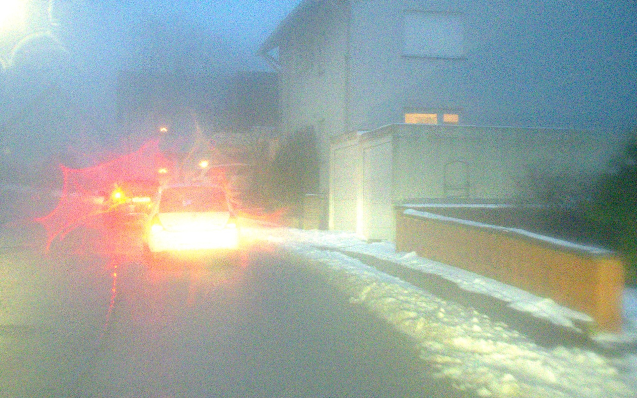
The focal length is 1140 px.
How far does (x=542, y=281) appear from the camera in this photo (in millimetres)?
12880

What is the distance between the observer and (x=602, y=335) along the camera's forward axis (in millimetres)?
10564

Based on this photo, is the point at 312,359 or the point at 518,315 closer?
the point at 312,359

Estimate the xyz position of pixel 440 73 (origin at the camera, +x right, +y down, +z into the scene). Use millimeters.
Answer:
(3489, -3389, 31863)

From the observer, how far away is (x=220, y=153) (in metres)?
41.4

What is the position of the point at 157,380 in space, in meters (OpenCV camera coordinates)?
(-1.19, 1.38, 8.53)

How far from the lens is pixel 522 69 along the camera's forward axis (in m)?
32.3

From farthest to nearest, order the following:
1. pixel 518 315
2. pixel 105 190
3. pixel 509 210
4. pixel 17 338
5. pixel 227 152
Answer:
pixel 227 152
pixel 105 190
pixel 509 210
pixel 518 315
pixel 17 338

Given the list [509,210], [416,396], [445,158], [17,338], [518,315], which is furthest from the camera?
[445,158]

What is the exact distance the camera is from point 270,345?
10388 mm

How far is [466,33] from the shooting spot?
1264 inches

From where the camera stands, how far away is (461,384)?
8.46 metres

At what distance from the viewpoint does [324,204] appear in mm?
28703

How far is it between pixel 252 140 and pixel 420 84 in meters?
17.8

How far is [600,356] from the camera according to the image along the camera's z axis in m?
9.19

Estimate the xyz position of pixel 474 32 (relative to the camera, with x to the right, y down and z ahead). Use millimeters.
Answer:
(4459, -4547, 32078)

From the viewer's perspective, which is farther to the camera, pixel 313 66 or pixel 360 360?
pixel 313 66

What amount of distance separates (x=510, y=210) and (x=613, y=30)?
14.3 metres

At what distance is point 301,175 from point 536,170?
9.30 m

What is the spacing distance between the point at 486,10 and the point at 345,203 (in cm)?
765

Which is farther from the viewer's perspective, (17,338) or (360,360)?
(17,338)

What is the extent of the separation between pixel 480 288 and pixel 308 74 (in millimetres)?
25269

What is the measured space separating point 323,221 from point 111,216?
6.90m
